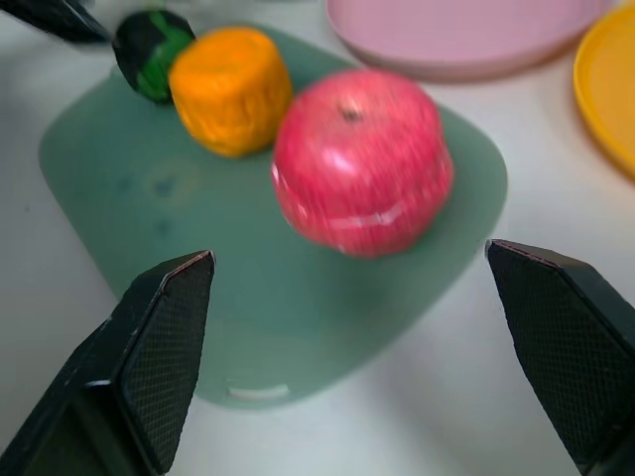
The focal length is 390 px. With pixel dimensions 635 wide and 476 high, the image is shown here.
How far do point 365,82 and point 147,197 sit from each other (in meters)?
0.155

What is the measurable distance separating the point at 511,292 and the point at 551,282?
14 mm

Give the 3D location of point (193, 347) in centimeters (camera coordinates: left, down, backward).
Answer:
(2.5, 2.3, -8.2)

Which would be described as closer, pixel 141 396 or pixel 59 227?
pixel 141 396

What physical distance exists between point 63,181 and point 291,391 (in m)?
0.218

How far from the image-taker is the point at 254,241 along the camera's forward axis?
8.15 inches

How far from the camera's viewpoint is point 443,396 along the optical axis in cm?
15.1

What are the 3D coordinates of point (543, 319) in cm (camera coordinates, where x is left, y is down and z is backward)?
(-4.6, 1.6, -7.7)

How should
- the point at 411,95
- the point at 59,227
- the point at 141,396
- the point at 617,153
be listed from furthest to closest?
1. the point at 59,227
2. the point at 617,153
3. the point at 411,95
4. the point at 141,396

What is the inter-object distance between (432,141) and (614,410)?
103 mm

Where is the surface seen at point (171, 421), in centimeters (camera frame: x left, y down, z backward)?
(2.5, 3.3, -6.9)

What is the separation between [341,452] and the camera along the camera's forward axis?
0.147 meters

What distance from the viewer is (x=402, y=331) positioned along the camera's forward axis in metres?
0.168

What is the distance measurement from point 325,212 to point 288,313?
0.059 metres

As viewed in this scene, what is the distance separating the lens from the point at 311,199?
14.6 centimetres

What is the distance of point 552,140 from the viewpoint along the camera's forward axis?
21.1cm

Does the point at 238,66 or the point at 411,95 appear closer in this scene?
the point at 411,95

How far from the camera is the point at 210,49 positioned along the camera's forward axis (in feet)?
0.699

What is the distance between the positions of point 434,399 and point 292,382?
5.7 centimetres

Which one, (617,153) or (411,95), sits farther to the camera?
(617,153)

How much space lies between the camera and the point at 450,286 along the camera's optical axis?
17.6 cm

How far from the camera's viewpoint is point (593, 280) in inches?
2.77

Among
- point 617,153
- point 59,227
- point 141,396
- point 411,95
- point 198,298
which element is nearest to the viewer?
point 141,396
